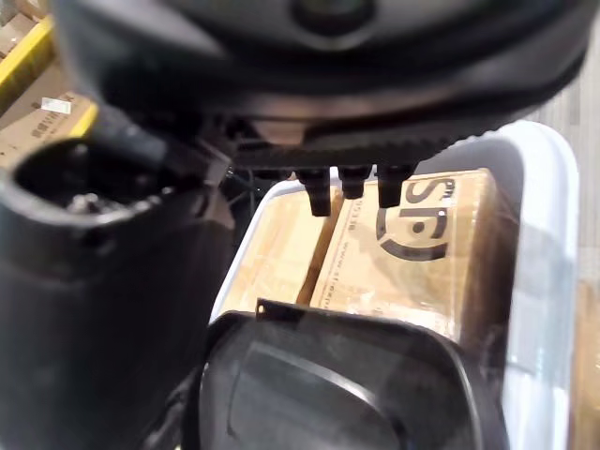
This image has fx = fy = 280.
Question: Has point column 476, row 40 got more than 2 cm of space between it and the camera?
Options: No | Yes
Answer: Yes

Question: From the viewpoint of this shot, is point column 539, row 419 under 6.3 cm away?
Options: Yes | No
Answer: No

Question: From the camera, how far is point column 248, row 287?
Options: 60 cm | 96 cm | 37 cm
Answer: 37 cm

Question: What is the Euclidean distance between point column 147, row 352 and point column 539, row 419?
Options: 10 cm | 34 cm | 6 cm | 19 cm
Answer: 19 cm

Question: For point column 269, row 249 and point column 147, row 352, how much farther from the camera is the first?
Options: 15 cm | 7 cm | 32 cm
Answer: 32 cm

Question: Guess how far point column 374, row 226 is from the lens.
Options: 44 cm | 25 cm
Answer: 25 cm

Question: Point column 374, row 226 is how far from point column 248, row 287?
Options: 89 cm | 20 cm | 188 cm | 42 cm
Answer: 20 cm

